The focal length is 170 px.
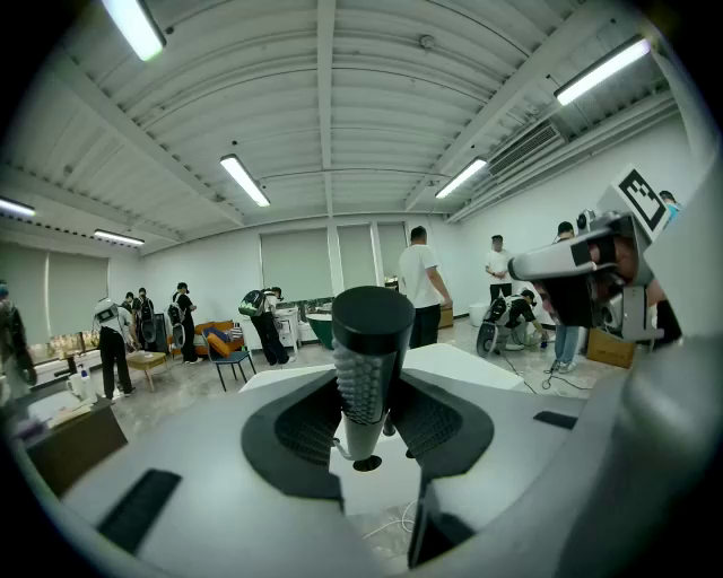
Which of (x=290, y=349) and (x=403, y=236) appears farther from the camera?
(x=403, y=236)

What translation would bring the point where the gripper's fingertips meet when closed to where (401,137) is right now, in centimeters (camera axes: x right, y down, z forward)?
(44.7, -182.7, 146.5)

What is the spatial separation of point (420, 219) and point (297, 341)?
3790mm

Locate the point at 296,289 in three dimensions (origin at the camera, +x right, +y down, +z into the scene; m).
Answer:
(-1.357, 0.017, 3.374)

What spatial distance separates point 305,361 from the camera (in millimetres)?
2423

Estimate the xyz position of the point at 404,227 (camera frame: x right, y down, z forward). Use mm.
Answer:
(971, -1407, 3715)

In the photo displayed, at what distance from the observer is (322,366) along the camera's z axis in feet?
3.75

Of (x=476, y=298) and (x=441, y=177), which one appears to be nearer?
(x=441, y=177)

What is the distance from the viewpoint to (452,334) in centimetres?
281.0

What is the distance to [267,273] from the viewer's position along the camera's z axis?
3.24 m

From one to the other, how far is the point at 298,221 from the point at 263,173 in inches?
57.68

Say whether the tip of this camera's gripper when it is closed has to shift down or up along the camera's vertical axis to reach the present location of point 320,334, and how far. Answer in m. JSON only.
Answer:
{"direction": "down", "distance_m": 0.709}

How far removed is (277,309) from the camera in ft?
10.48

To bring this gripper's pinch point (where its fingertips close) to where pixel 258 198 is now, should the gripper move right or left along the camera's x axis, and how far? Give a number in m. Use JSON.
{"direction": "left", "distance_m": 1.415}

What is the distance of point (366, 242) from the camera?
358.4 centimetres

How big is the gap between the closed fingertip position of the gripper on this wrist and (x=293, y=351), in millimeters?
3200

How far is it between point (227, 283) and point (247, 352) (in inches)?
77.97

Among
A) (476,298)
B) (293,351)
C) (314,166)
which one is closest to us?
(314,166)

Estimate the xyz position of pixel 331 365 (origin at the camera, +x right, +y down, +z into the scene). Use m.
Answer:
(-0.224, 0.556, 1.164)

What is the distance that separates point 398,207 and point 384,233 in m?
0.63

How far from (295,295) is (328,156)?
8.476ft

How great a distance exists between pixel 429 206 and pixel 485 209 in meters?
1.22

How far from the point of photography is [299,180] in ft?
7.19

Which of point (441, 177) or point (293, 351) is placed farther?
point (293, 351)

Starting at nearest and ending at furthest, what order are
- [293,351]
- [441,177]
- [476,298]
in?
[441,177] → [293,351] → [476,298]

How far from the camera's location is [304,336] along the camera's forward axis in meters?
3.19

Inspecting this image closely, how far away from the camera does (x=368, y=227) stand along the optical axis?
3.59 metres
